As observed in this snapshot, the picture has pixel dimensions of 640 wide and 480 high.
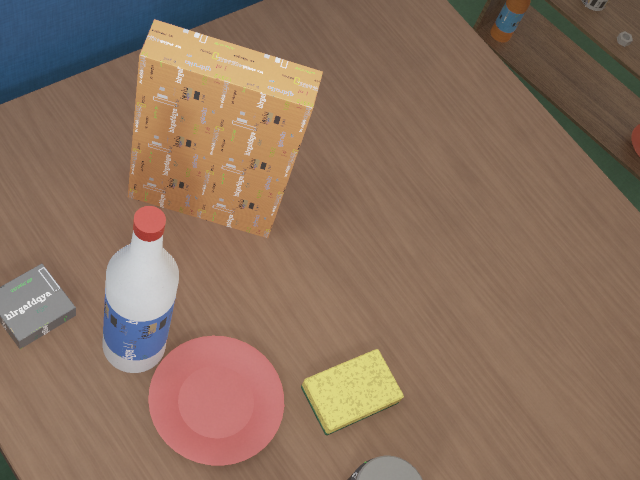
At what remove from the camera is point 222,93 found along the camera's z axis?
1.032 m

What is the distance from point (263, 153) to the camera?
1109 mm

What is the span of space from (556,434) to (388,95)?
1.825 ft

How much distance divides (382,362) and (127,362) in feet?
1.032

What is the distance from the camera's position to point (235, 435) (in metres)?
1.119

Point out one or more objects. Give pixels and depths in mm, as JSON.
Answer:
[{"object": "sponge", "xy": [351, 391], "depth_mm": 1158}, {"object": "plate", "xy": [216, 400], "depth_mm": 1137}]

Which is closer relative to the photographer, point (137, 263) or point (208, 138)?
point (137, 263)

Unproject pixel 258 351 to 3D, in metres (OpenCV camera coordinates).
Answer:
(-0.076, 0.138, 1.168)

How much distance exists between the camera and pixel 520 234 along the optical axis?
1.362 meters

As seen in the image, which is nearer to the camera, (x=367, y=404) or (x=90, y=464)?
(x=90, y=464)

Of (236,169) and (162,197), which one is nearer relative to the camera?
(236,169)

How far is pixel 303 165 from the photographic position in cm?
133.9

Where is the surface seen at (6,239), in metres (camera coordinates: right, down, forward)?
(-0.393, -0.001, 1.184)

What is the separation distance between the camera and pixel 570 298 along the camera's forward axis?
132.6 centimetres

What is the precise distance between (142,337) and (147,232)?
0.195 m

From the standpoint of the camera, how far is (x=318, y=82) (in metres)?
1.041

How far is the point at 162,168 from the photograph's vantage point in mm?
1177

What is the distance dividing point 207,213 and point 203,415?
272 mm
